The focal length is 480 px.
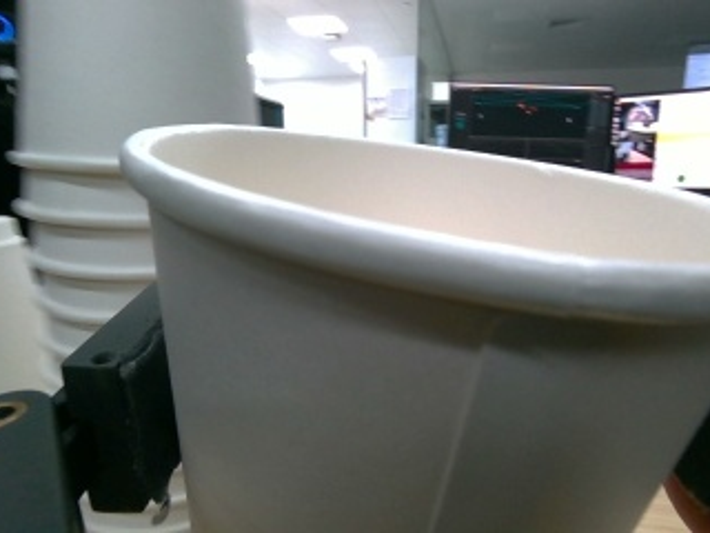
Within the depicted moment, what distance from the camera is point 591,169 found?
1.80 metres

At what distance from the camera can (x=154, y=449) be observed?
70mm

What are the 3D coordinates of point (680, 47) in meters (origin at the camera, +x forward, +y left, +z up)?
(3.709, -2.567, 1.726)

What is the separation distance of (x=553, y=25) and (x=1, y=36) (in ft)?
13.24

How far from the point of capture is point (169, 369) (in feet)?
0.21

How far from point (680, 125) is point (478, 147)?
70.2cm

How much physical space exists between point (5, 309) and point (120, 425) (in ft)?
0.66

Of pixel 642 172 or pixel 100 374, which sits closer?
pixel 100 374

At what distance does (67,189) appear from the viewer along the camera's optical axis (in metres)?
0.15

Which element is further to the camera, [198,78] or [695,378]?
[198,78]

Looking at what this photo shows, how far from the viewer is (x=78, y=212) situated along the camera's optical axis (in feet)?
0.49

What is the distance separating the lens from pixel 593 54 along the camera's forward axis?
12.887ft

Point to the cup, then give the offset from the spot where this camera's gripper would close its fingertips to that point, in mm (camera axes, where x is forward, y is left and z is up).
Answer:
[431, 367], offset (-69, 5, -3)

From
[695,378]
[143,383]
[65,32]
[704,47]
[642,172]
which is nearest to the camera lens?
[695,378]

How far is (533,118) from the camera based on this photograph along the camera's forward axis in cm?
177.6

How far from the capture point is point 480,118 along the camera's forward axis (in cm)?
178.6

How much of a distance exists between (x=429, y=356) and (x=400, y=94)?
4528mm

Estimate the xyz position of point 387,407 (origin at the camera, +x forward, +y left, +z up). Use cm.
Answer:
(4.6, -0.3, -1.3)
